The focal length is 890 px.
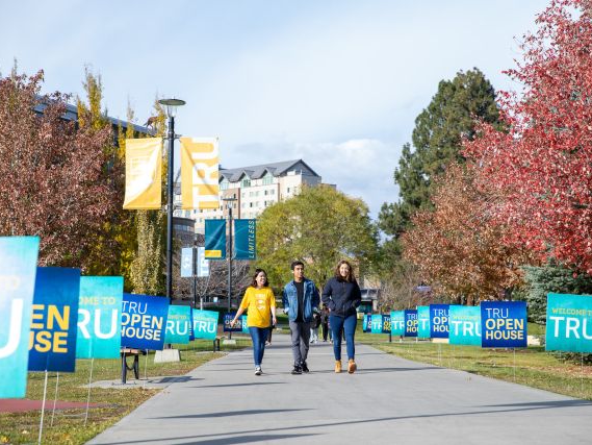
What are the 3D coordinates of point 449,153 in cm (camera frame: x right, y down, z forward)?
(1278, -570, 7355)

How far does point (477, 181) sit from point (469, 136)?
3454 cm

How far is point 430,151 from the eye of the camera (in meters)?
75.8

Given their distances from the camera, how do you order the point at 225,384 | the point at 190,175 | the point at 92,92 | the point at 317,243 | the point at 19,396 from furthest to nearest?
1. the point at 317,243
2. the point at 92,92
3. the point at 190,175
4. the point at 225,384
5. the point at 19,396

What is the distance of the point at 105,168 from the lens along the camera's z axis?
40193mm

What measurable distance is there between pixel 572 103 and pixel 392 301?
183 feet

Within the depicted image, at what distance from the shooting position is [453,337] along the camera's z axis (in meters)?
19.7

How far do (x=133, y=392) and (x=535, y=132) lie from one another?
12.4 metres

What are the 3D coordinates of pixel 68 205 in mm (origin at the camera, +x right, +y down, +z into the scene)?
(-8021, -586, 31208)

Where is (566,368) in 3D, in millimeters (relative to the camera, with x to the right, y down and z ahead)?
(6709, 3613, 21980)

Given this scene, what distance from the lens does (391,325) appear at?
3634cm

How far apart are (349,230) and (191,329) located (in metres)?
50.0

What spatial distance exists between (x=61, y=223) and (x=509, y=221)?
1594 cm

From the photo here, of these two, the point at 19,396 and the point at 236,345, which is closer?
the point at 19,396

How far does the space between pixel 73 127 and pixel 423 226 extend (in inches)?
975

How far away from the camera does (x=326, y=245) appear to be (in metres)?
76.1

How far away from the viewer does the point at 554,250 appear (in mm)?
21606

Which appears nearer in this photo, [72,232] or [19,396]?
[19,396]

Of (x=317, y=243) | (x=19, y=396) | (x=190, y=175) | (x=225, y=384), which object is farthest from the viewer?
(x=317, y=243)

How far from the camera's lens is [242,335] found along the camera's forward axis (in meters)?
56.1

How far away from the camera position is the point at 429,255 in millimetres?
44027

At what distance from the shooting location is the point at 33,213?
96.8ft

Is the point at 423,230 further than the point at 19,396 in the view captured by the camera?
Yes
